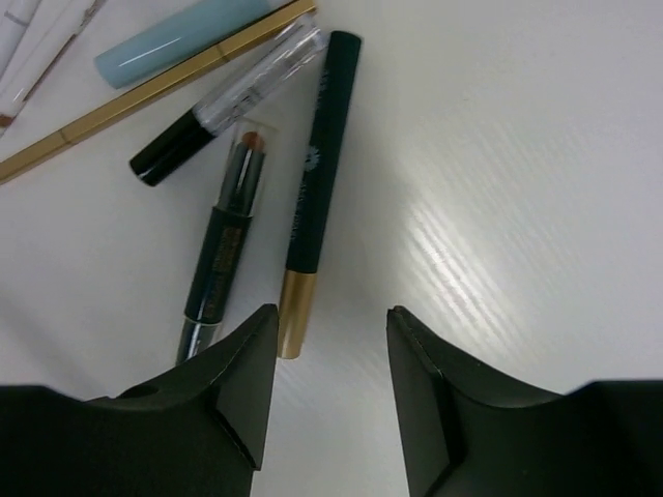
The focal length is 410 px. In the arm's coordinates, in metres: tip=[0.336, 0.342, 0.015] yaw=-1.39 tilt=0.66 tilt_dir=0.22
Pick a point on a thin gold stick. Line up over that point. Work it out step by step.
Thin gold stick: pixel (156, 87)
Spot straight below the gripper: (334, 289)
Error right in the image ≈ -0.070 m
Error up in the image ≈ 0.084 m
Image right, in the arm's axes = (cos(yaw), sin(yaw)) = (cos(-1.39), sin(-1.39)) = (0.180, -0.984)
Image up, in the arm's axes = (-sin(yaw), cos(yaw)) = (0.984, 0.180)
Move = error right × image right + error up × image up = -0.070 × (0.180, -0.984) + 0.084 × (0.984, 0.180) = (0.070, 0.084) m
New position = tip + move = (0.336, 0.342) + (0.070, 0.084) = (0.406, 0.426) m
Distance to move = √(0.070² + 0.084²) = 0.109 m
Lined up already (within 0.02 m)? 0.109 ≥ 0.02, so no
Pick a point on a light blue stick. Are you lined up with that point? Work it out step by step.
Light blue stick: pixel (177, 42)
Spot straight below the gripper: (334, 289)
Error right in the image ≈ -0.059 m
Error up in the image ≈ 0.099 m
Image right, in the arm's axes = (cos(yaw), sin(yaw)) = (cos(-1.39), sin(-1.39)) = (0.180, -0.984)
Image up, in the arm's axes = (-sin(yaw), cos(yaw)) = (0.984, 0.180)
Move = error right × image right + error up × image up = -0.059 × (0.180, -0.984) + 0.099 × (0.984, 0.180) = (0.087, 0.076) m
New position = tip + move = (0.336, 0.342) + (0.087, 0.076) = (0.423, 0.418) m
Distance to move = √(0.087² + 0.076²) = 0.116 m
Lined up (within 0.02 m)? 0.116 ≥ 0.02, so no
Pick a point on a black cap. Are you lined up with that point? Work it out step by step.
Black cap: pixel (173, 147)
Spot straight below the gripper: (334, 289)
Error right in the image ≈ -0.063 m
Error up in the image ≈ 0.060 m
Image right, in the arm's axes = (cos(yaw), sin(yaw)) = (cos(-1.39), sin(-1.39)) = (0.180, -0.984)
Image up, in the arm's axes = (-sin(yaw), cos(yaw)) = (0.984, 0.180)
Move = error right × image right + error up × image up = -0.063 × (0.180, -0.984) + 0.060 × (0.984, 0.180) = (0.048, 0.073) m
New position = tip + move = (0.336, 0.342) + (0.048, 0.073) = (0.384, 0.415) m
Distance to move = √(0.048² + 0.073²) = 0.087 m
Lined up (within 0.02 m)? 0.087 ≥ 0.02, so no
